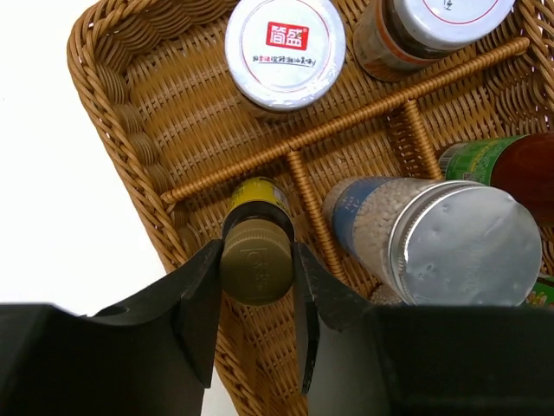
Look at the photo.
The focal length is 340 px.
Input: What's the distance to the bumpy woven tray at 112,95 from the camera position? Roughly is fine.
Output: About 22 cm.
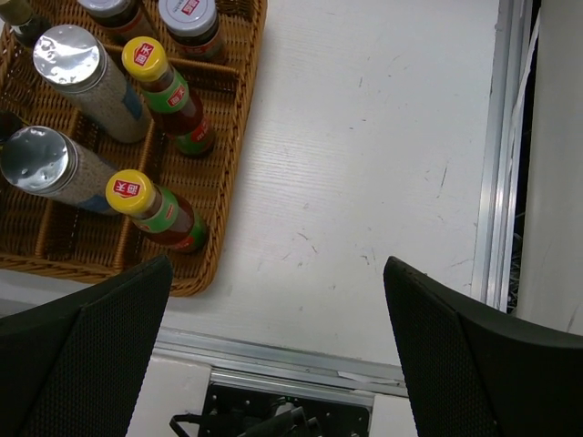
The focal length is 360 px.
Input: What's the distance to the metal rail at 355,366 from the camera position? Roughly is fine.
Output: About 45 cm.
